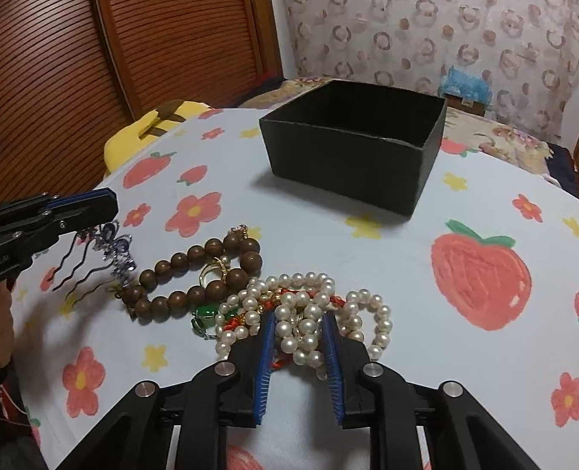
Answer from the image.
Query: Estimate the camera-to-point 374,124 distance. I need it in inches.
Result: 10.2 inches.
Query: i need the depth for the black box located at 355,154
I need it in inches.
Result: 6.6 inches.
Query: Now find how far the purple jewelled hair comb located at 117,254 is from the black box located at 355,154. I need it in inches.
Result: 7.0 inches.
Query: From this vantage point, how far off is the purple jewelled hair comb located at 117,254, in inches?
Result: 6.1 inches.
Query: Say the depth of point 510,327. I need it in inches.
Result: 4.2 inches.
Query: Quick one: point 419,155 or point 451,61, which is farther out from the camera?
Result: Point 451,61.
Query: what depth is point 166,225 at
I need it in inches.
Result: 8.6 inches.
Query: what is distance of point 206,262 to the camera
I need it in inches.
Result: 7.0 inches.
